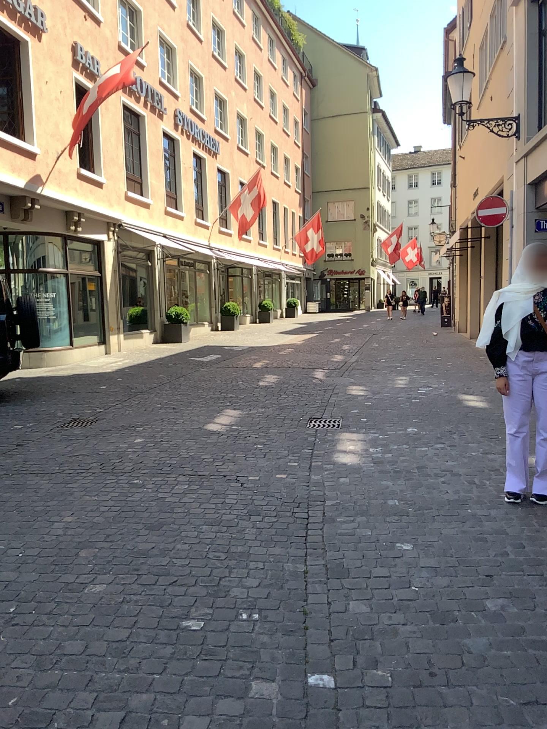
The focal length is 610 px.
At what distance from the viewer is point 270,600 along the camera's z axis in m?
2.75

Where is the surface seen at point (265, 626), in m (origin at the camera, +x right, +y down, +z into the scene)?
(-0.04, 1.10, 2.54)

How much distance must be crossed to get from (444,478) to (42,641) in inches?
118

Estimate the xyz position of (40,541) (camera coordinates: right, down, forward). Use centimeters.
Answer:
(-133, 101, 344)

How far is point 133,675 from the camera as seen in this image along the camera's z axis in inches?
86.1

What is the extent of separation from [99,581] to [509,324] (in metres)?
2.80

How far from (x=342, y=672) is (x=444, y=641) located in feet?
1.51

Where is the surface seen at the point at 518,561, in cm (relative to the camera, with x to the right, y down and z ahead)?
(124, 101, 308)

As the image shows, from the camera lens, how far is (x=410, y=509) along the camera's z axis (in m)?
3.87

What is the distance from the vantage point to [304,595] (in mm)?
2805

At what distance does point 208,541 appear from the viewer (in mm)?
3426

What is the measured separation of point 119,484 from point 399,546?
2170 mm

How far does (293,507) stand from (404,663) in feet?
5.87

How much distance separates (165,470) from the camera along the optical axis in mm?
4859

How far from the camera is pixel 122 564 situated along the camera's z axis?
3.12 metres

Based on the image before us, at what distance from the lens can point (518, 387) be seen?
381cm

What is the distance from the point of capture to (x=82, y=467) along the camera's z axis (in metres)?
4.97
